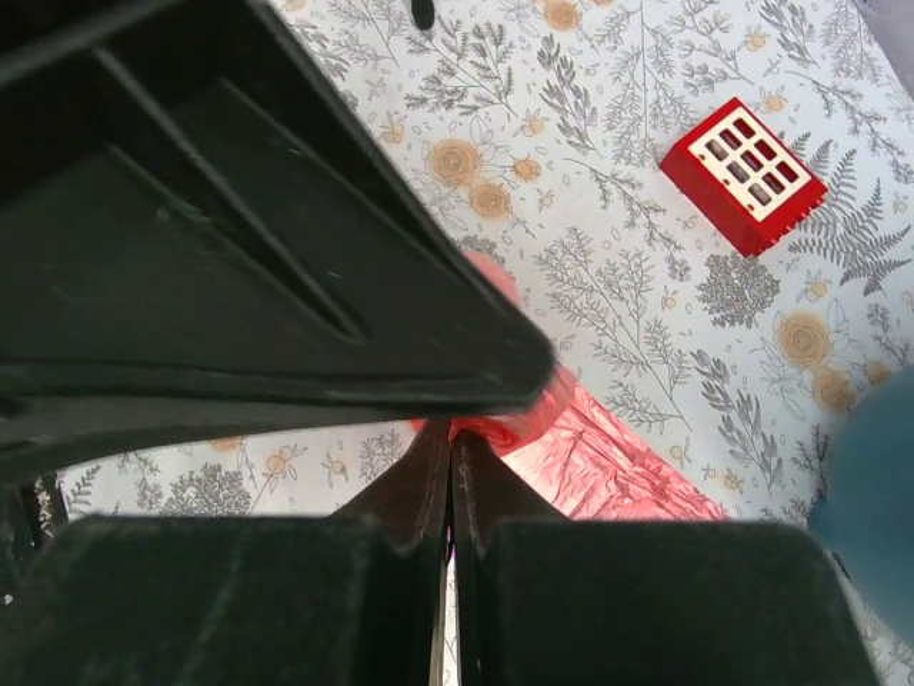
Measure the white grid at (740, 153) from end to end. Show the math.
True size ≈ 7.3 cm
Edges: (715, 126), (786, 200)
Apparent size = sqrt((786 - 715)^2 + (200 - 126)^2) = 103 px
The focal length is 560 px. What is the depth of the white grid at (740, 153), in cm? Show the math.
Depth = focal length * true size / apparent size = 560 * 7.3 / 103 = 39.7 cm
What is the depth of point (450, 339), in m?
0.09
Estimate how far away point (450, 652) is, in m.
0.09
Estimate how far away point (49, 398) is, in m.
0.06
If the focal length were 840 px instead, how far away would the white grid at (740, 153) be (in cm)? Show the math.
Depth = focal length * true size / apparent size = 840 * 7.3 / 103 = 59.5 cm
